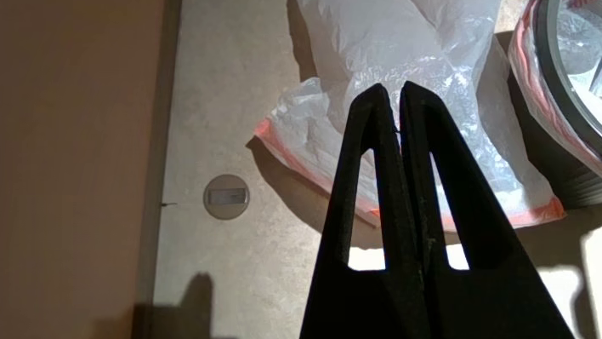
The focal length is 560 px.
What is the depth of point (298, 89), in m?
0.664
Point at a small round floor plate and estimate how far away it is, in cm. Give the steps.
Pixel: (226, 198)
Opposite edges: (203, 197), (248, 197)
Span in the image = 248 - 203 = 45 px
Real span ≈ 6.1 cm
Distance = focal length × real span / span in the image = 560 × 6.1 / 45 = 75.9 cm
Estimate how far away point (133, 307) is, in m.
0.635
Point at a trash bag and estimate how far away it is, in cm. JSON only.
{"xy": [400, 25], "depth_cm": 62.1}
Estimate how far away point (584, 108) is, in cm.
48.7
